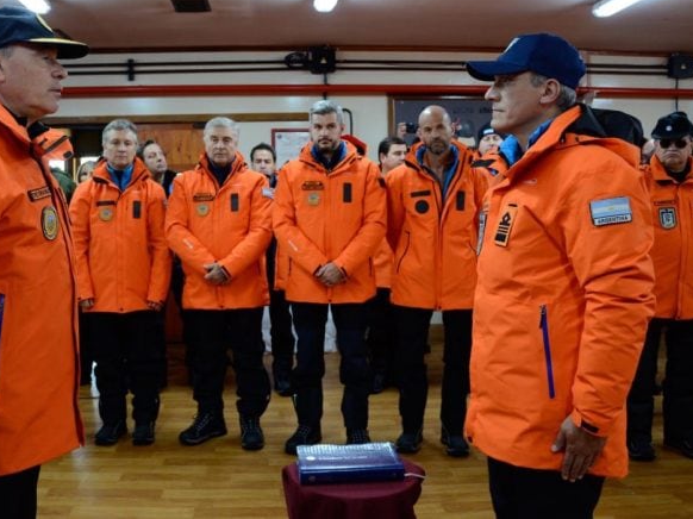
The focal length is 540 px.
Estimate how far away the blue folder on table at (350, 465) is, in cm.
165.6
